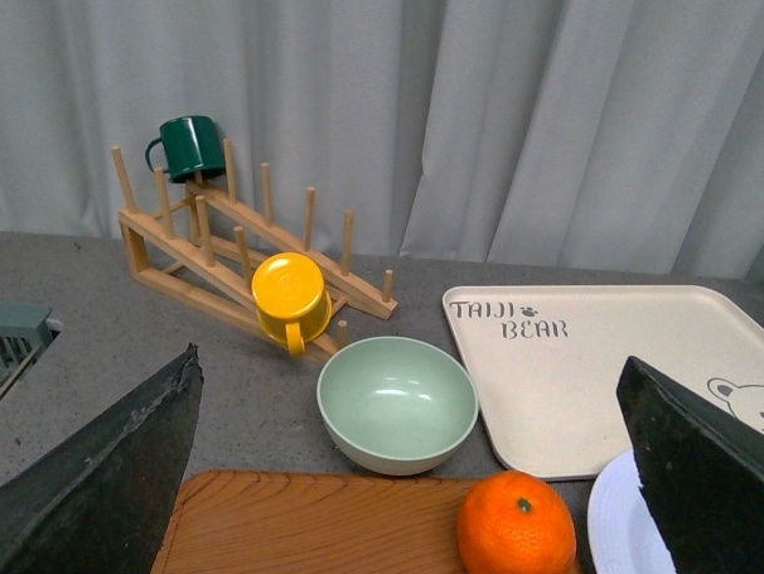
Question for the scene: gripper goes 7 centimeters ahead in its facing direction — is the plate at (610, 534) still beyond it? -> yes
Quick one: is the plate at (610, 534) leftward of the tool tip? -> no
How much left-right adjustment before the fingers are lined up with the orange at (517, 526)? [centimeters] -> Roughly 8.7 centimeters to the right.
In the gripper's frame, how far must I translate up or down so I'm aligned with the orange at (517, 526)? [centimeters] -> You'd move 21.8 centimeters down.
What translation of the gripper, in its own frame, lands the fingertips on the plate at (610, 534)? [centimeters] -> It's 17.0 centimeters to the right, 27.2 centimeters down and 14.0 centimeters forward.
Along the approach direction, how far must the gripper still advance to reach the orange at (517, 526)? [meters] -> 0.111 meters.
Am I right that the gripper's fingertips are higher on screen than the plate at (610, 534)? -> Yes.
